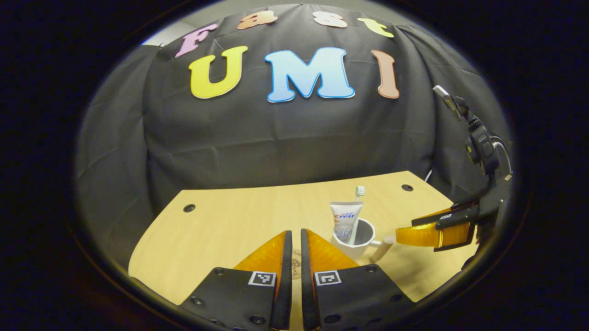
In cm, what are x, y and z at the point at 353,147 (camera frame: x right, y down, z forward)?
(29.5, -12.5, 68.0)

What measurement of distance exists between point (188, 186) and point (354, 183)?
2.913 feet

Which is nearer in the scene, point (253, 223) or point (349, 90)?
point (253, 223)

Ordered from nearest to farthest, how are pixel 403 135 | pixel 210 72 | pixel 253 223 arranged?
1. pixel 253 223
2. pixel 210 72
3. pixel 403 135

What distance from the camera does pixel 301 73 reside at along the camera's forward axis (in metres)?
0.528

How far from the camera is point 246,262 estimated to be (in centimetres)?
7.8

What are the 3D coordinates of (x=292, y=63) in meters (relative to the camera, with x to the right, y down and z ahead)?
(-0.005, -0.546, 0.501)

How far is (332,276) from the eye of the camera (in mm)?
59

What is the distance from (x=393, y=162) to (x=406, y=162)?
102mm

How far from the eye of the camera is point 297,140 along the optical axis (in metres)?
0.657

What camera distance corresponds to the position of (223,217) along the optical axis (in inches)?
16.64

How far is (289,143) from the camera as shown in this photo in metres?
0.661

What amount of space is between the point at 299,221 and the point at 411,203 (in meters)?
0.415

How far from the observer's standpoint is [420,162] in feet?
2.233

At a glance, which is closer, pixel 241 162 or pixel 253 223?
pixel 253 223

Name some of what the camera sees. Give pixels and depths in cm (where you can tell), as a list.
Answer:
- coaster (295, 264)
- cup handle (383, 248): 19.7 cm
- toothbrush (360, 191): 24.8 cm
- wooden desktop (230, 230): 36.9 cm
- toothpaste tube (346, 216): 20.6 cm
- white cup (355, 250): 20.8 cm

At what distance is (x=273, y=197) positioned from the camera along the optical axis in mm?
528

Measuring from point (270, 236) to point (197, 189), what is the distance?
2.034ft
